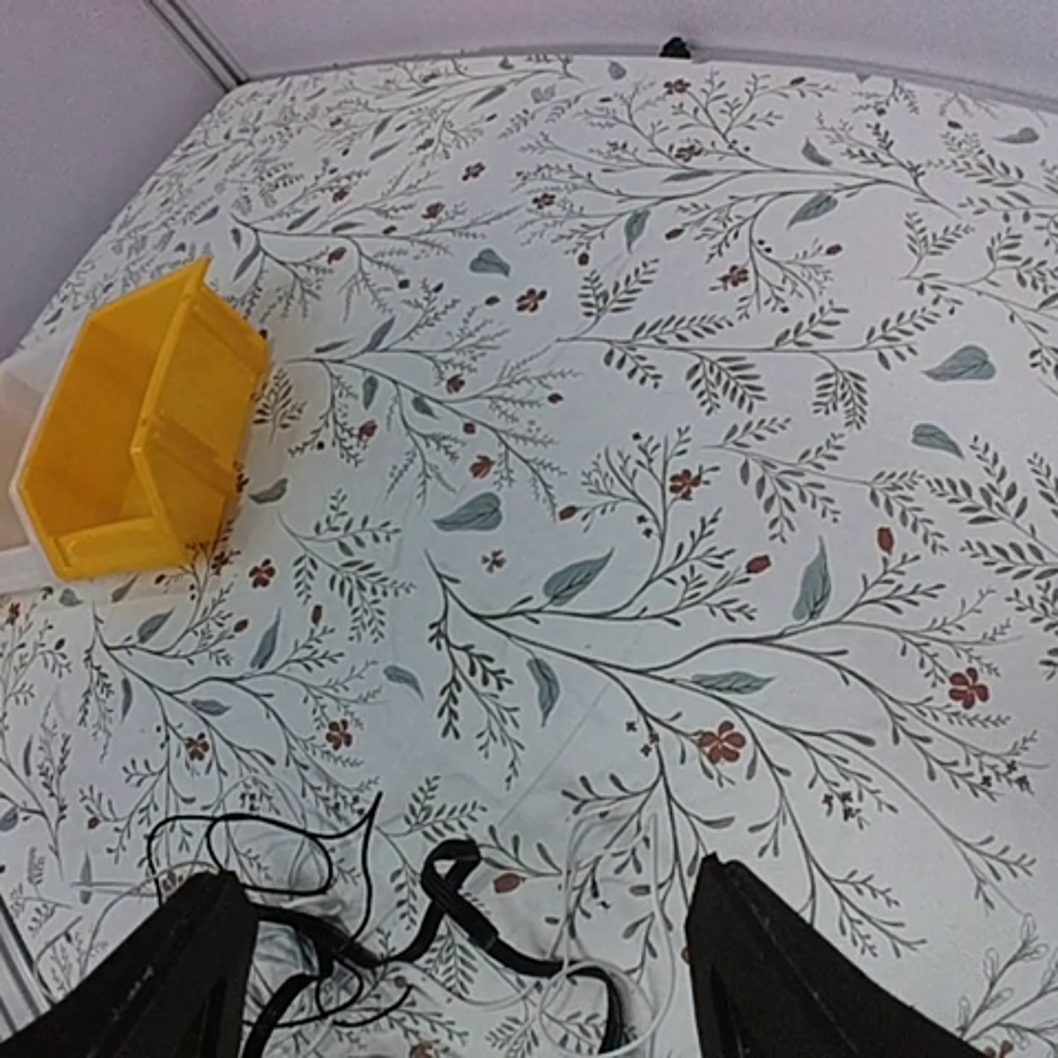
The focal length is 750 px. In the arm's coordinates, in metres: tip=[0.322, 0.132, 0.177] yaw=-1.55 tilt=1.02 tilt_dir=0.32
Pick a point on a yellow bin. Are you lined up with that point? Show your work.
Yellow bin: pixel (179, 351)
Going straight down, the gripper lands at: (681, 896)
Gap right in the image ≈ -0.213 m
Gap up in the image ≈ 0.276 m
Image right, in the arm's axes = (cos(yaw), sin(yaw)) = (cos(-1.55), sin(-1.55)) = (0.021, -1.000)
Image up, in the arm's axes = (-sin(yaw), cos(yaw)) = (1.000, 0.021)
Move = gap right · image right + gap up · image up = -0.213 · (0.021, -1.000) + 0.276 · (1.000, 0.021) = (0.272, 0.219) m
Target = tip + move = (0.322, 0.132) + (0.272, 0.219) = (0.594, 0.351) m
Length of the move = √(0.272² + 0.219²) = 0.349 m
Lined up (within 0.02 m)? 0.349 ≥ 0.02, so no
